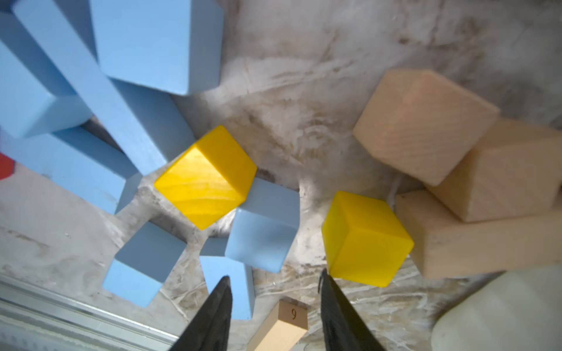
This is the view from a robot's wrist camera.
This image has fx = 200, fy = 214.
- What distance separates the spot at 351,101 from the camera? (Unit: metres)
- About 0.091 metres.
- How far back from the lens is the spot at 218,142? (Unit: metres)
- About 0.088 metres.
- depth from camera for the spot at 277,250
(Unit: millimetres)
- About 96 millimetres.
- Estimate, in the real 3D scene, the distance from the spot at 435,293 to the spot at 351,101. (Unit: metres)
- About 0.144 metres.
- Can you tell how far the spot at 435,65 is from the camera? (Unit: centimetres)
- About 8.3 centimetres.
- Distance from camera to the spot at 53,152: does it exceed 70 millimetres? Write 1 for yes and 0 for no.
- 1
